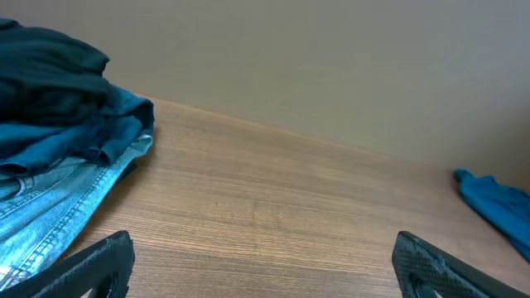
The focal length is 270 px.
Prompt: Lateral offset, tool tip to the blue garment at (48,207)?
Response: 0.202 metres left.

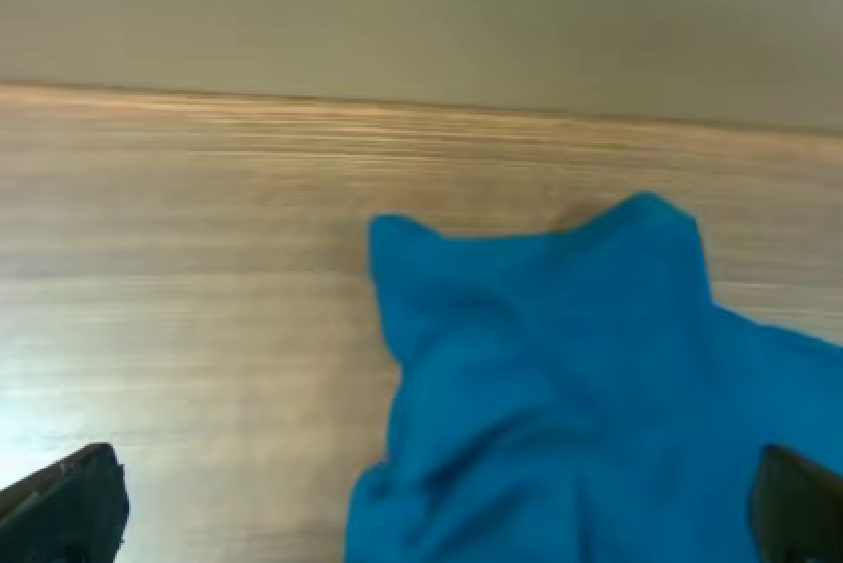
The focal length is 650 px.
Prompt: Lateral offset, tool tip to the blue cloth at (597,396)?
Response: 0.072 metres right.

